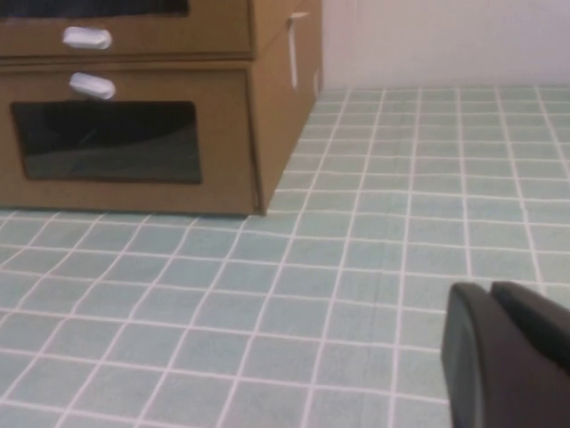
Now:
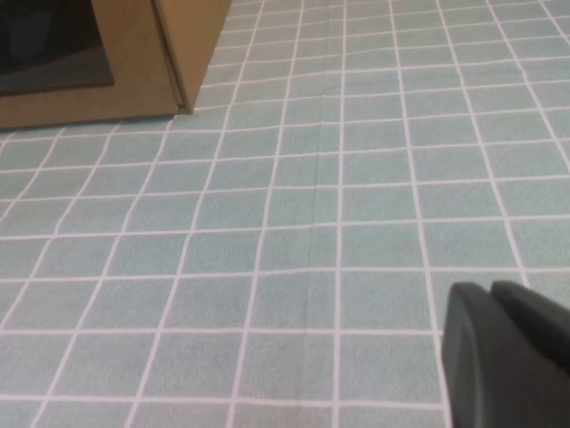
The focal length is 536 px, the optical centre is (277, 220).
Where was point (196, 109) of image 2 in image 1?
[269, 211]
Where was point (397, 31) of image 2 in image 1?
[465, 158]
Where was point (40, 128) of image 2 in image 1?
[127, 213]
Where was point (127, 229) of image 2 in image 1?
[195, 323]
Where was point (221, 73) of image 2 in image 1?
[295, 179]
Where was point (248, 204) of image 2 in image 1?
[309, 314]
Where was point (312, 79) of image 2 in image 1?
[380, 196]
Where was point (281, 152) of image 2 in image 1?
[345, 265]
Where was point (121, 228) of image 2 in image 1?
[190, 321]
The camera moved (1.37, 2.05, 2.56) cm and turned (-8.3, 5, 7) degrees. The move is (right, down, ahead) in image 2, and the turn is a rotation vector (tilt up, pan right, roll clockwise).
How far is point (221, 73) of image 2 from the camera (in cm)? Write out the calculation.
Same point in image 1: (295, 179)
Lens distortion: small
With the camera's turn undone = (295, 179) rotated by (8.3, -5, -7) degrees = (238, 100)
Parallax in y = 100 − 73 = 27 px
Pixels from centre = 100 − 220 = -120 px
Depth = (focal length × move down − pixels from centre × move ahead) / parallax = (536 × 2.05 − (-120) × 2.56) / 27 = (1098.8 − (-307.2)) / 27 = 1406 / 27 = 52.1 cm
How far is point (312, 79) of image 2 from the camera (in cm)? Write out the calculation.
Same point in image 1: (380, 196)
Lens distortion: small
With the camera's turn undone = (380, 196) rotated by (8.3, -5, -7) degrees = (325, 108)
Parallax in y = 108 − 79 = 29 px
Pixels from centre = 108 − 220 = -112 px
Depth = (focal length × move down − pixels from centre × move ahead) / parallax = (536 × 2.05 − (-112) × 2.56) / 29 = (1098.8 − (-286.72)) / 29 = 1385.52 / 29 = 47.8 cm
